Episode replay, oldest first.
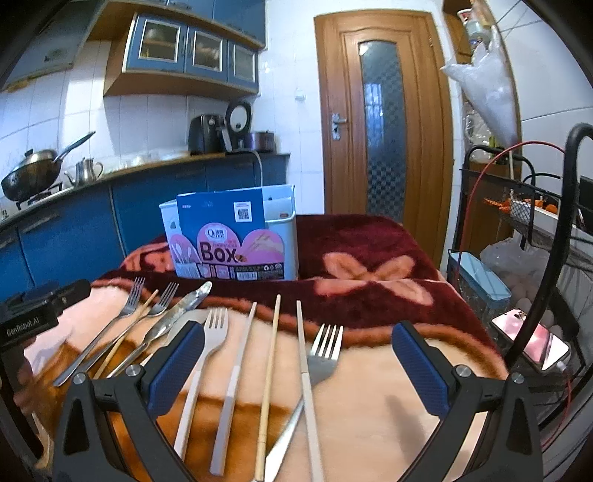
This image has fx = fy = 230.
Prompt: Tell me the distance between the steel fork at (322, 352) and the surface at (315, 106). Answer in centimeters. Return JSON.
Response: {"estimate_cm": 158.3}

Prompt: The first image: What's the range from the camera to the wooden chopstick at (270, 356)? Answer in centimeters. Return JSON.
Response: {"estimate_cm": 17.0}

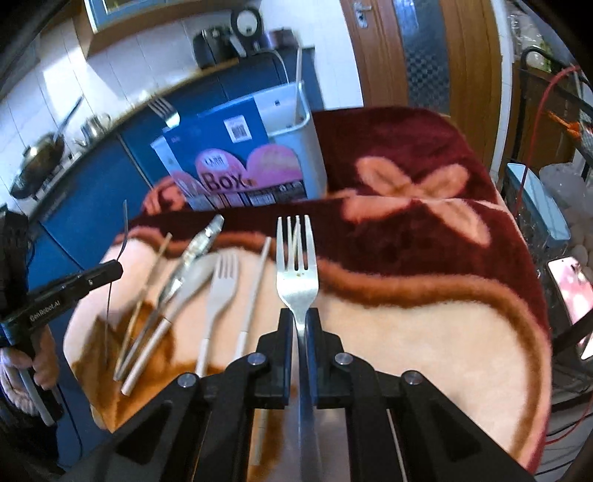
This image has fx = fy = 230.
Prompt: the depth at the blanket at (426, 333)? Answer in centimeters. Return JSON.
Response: {"estimate_cm": 11.9}

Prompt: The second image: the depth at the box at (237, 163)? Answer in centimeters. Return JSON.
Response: {"estimate_cm": 20.0}

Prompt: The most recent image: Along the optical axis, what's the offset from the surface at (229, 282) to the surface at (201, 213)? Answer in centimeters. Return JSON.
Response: {"estimate_cm": 8.3}

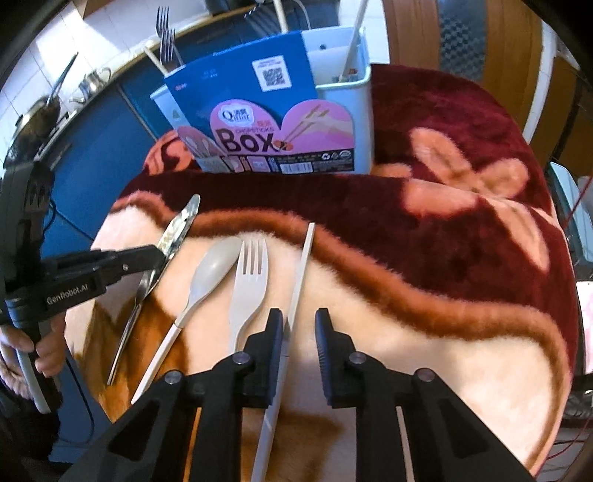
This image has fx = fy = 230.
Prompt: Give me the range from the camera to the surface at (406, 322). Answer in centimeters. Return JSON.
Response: {"estimate_cm": 11.3}

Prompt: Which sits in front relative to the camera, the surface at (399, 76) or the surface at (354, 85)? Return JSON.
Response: {"estimate": "surface at (354, 85)"}

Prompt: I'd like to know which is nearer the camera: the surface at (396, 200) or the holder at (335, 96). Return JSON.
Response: {"estimate": "holder at (335, 96)"}

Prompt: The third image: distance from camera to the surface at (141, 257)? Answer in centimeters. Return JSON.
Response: {"estimate_cm": 15.6}

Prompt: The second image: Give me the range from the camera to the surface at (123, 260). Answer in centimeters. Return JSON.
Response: {"estimate_cm": 26.7}

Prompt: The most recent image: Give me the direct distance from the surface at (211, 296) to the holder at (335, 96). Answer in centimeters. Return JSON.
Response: {"estimate_cm": 15.8}

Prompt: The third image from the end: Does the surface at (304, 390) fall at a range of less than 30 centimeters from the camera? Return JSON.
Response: {"estimate": true}

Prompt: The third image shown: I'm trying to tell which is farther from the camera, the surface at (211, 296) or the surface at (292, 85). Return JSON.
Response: {"estimate": "surface at (211, 296)"}

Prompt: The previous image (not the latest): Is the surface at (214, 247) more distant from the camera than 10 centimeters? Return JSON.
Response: {"estimate": true}

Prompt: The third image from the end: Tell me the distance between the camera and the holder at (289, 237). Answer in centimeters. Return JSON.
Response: {"estimate_cm": 27.4}

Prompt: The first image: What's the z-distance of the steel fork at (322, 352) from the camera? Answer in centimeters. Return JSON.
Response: {"estimate_cm": 17.2}

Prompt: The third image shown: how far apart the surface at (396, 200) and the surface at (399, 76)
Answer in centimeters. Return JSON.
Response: {"estimate_cm": 27.6}

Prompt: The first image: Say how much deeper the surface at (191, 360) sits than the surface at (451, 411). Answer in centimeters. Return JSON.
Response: {"estimate_cm": 4.5}

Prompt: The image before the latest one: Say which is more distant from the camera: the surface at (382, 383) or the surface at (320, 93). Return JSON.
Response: {"estimate": "surface at (320, 93)"}

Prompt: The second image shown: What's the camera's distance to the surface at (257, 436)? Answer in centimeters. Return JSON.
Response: {"estimate_cm": 10.4}

